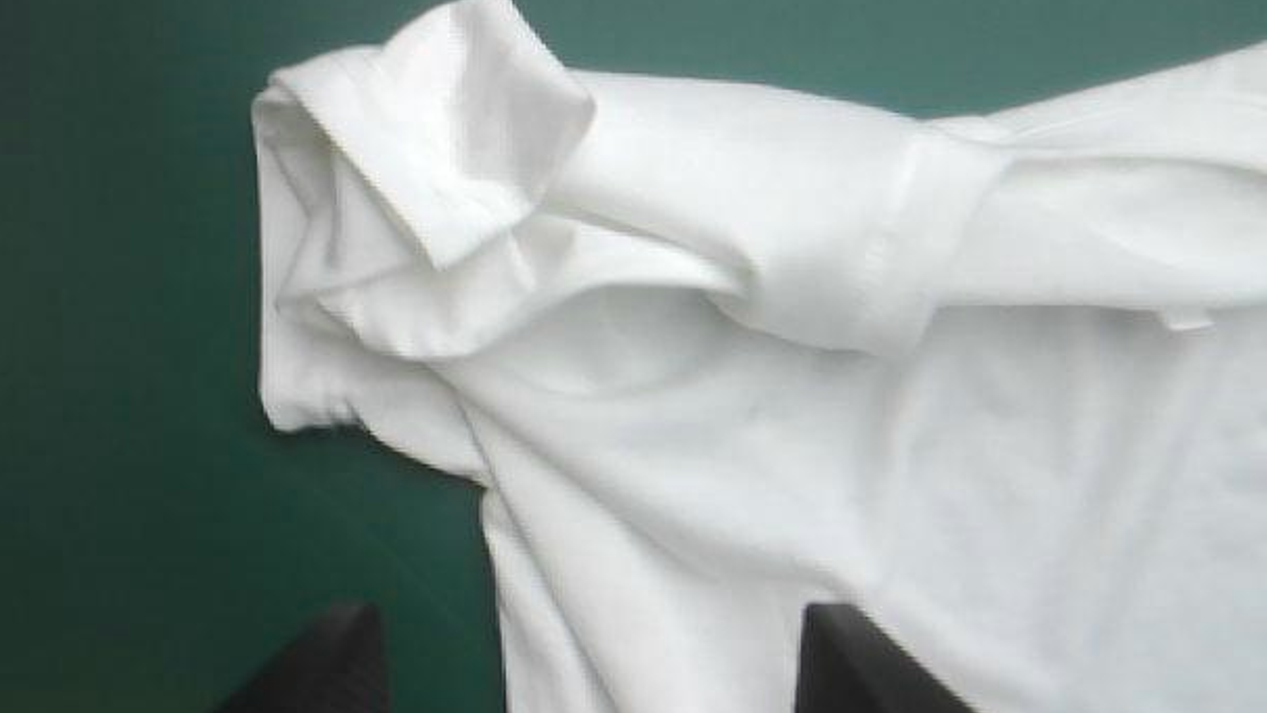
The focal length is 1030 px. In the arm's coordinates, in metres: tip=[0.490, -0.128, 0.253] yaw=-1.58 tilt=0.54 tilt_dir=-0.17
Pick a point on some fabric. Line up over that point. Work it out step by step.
Fabric: at (757, 352)
Where the gripper would land: (541, 623)
Error right in the picture ≈ 0.063 m
Error up in the picture ≈ 0.074 m
Picture right, in the arm's axes = (cos(yaw), sin(yaw)) = (cos(-1.58), sin(-1.58)) = (-0.009, -1.000)
Picture up, in the arm's axes = (-sin(yaw), cos(yaw)) = (1.000, -0.009)
Move = error right × picture right + error up × picture up = 0.063 × (-0.009, -1.000) + 0.074 × (1.000, -0.009) = (0.073, -0.064) m
Target = tip + move = (0.490, -0.128) + (0.073, -0.064) = (0.563, -0.192) m
Length of the move = √(0.073² + (-0.064)²) = 0.097 m
Lined up before the move (within 0.02 m)? 0.097 ≥ 0.02, so no
